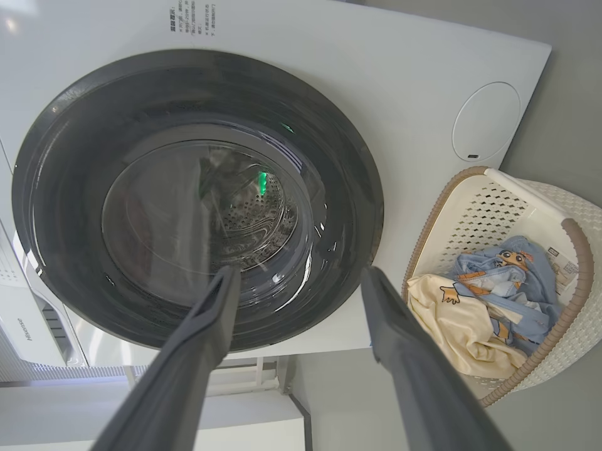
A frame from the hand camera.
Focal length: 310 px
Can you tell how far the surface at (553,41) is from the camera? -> 39.5 cm
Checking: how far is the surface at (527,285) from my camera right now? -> 39.0 cm
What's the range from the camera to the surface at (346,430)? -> 103.4 cm
